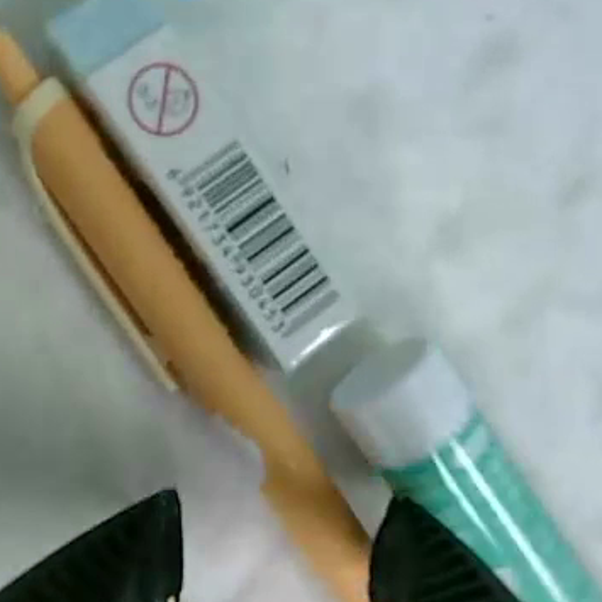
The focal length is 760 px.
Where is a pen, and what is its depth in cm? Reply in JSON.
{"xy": [97, 212], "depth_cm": 13.4}
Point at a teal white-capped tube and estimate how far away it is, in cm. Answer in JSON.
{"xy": [402, 402], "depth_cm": 14.0}
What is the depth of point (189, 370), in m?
0.141
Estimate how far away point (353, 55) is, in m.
0.149
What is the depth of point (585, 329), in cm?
16.4
